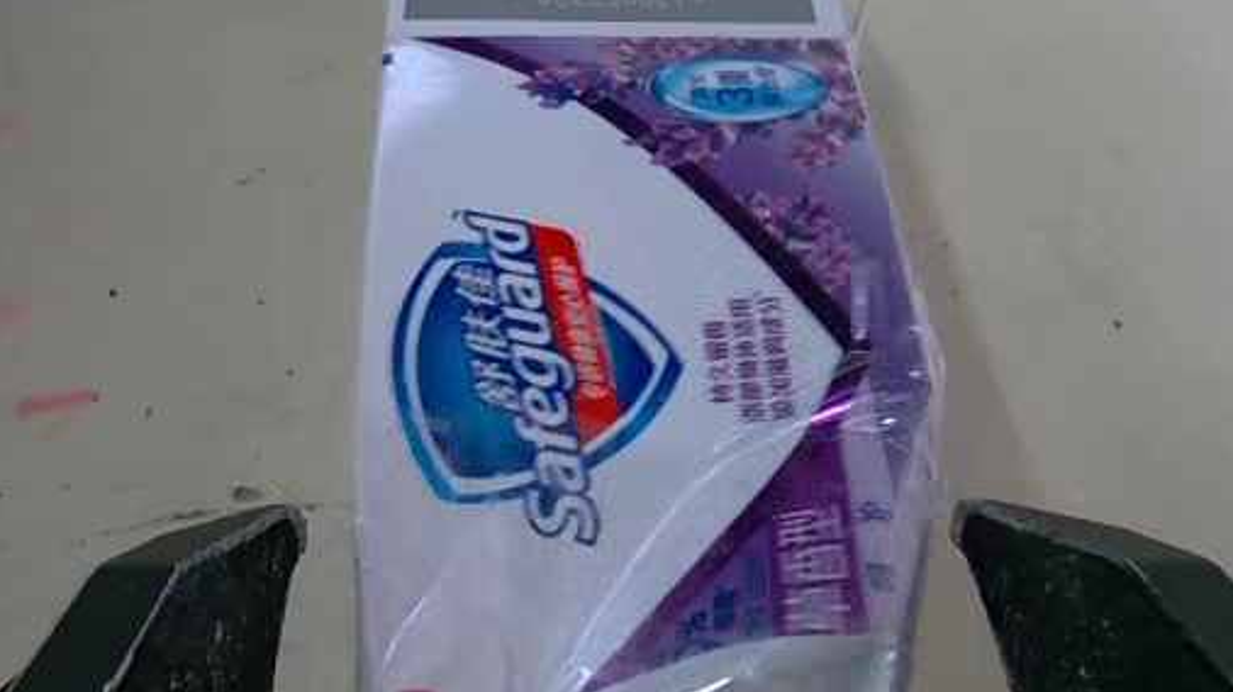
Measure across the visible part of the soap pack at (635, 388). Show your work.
Physical span ≈ 5.9 cm
Endpoints: (359, 388), (939, 388)
Span in pixels = 939 - 359 = 580 px
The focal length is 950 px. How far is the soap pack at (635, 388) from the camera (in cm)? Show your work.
Depth = focal length · physical span / span in pixels = 950 · 5.9 / 580 = 9.7 cm
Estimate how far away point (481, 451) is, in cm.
9.2
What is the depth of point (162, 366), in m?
0.132
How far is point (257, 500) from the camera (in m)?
0.125
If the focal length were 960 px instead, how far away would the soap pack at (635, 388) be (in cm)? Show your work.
Depth = focal length · physical span / span in pixels = 960 · 5.9 / 580 = 9.8 cm
